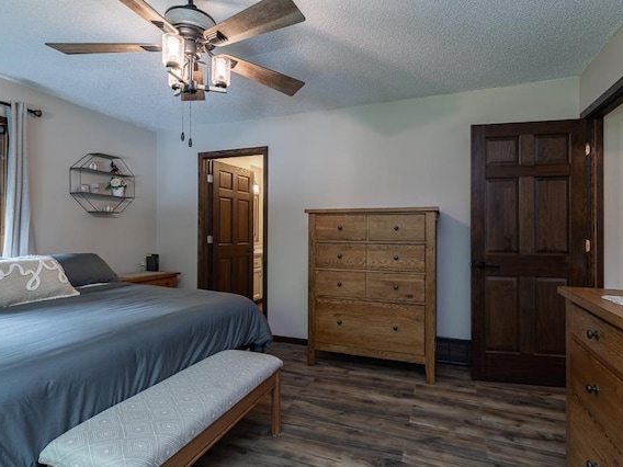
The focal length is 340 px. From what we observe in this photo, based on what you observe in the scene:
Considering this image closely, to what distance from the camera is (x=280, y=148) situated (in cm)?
373

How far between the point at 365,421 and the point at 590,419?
124 centimetres

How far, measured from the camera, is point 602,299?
3.76 feet

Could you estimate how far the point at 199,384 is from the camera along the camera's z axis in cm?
155

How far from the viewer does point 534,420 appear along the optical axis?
2.07 m

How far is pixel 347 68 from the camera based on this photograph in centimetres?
260

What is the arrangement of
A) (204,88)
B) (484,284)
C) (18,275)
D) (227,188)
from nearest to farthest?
(204,88)
(18,275)
(484,284)
(227,188)

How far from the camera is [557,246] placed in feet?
8.39

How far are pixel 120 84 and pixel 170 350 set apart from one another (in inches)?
95.4

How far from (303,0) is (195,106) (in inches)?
79.3

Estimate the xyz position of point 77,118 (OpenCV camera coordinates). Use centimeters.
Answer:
(-231, -113, 344)

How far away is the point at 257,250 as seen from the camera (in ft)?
17.4

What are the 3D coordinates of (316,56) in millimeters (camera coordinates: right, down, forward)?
(37, -1255, 2424)

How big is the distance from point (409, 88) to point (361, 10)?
3.92 ft

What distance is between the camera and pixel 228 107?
349 centimetres

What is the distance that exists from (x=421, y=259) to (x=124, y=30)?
2549mm

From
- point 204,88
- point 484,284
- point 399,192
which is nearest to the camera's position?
point 204,88

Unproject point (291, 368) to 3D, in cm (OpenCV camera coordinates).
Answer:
(-17, 116, 294)

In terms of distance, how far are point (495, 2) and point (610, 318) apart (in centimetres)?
173

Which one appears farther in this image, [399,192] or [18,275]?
[399,192]

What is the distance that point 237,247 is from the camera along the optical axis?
4622 millimetres

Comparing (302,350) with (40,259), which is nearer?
(40,259)
